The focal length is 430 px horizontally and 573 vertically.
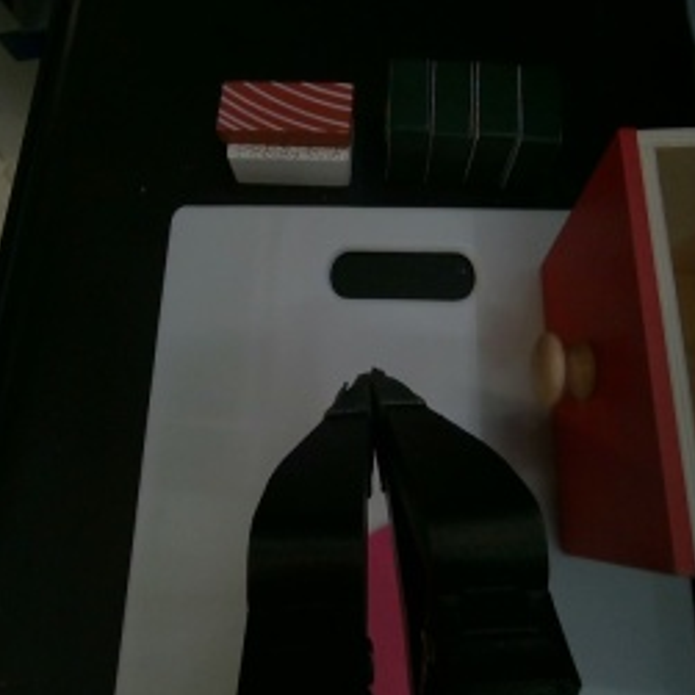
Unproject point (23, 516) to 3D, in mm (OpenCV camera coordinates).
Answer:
(-174, 68, 229)

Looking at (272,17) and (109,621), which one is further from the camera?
(272,17)

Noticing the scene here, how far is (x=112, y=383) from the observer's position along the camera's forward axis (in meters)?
0.24

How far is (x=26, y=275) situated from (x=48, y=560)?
128 mm

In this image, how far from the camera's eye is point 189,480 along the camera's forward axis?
0.23m

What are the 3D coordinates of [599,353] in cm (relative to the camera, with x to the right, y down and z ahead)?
(10.2, 0.2, 17.5)

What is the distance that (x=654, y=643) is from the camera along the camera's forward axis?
0.20m

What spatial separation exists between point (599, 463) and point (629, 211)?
0.243ft

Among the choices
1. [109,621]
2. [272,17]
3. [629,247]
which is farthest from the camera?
[272,17]

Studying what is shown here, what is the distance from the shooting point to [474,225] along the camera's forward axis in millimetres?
252

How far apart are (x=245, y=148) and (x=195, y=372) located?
0.10 m

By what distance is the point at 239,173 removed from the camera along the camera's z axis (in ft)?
0.85

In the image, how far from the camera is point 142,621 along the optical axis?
213mm

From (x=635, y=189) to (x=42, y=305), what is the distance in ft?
1.00

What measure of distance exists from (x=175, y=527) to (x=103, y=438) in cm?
5.7

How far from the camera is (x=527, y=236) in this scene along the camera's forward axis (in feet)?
0.82

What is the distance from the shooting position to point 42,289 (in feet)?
0.85

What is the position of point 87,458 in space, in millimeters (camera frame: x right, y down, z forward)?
(-142, 45, 235)

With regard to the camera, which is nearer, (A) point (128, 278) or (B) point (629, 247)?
(B) point (629, 247)

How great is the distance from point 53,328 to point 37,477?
2.55 inches

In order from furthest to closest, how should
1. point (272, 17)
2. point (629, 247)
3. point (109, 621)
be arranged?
point (272, 17), point (109, 621), point (629, 247)

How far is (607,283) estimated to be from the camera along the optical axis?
16.8 cm

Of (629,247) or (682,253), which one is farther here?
(682,253)
